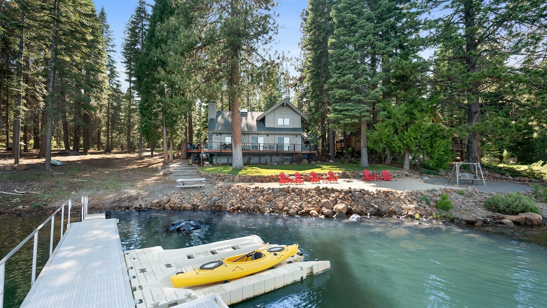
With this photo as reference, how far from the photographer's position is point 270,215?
15.2 metres

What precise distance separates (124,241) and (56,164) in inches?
729

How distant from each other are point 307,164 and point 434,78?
14.3 meters

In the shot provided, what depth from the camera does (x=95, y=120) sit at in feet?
117

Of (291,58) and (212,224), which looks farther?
(291,58)

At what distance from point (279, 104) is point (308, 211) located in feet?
59.1

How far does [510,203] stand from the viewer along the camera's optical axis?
13.6 meters

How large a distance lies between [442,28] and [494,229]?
16.7 meters

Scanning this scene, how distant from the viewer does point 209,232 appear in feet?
38.4

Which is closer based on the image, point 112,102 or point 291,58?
point 291,58

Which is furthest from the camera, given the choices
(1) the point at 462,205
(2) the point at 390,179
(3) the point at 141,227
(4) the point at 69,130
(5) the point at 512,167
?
(4) the point at 69,130

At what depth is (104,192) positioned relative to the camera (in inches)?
684

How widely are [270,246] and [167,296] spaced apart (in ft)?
13.2

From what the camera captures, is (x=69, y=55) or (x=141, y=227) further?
(x=69, y=55)

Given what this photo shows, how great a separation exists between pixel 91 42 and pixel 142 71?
6.67 meters

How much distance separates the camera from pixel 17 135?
20.0 meters

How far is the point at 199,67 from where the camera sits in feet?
67.5

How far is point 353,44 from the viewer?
2528 cm

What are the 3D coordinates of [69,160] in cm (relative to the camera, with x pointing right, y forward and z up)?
(-2082, 2616, -70)

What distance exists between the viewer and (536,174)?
67.5 feet

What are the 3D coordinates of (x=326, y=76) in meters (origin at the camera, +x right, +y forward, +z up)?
(6.38, 30.72, 9.31)

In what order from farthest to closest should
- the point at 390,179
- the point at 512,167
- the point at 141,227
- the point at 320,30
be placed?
the point at 320,30 → the point at 512,167 → the point at 390,179 → the point at 141,227

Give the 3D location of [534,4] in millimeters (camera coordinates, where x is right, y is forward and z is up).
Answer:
(18083, 17688, 10342)
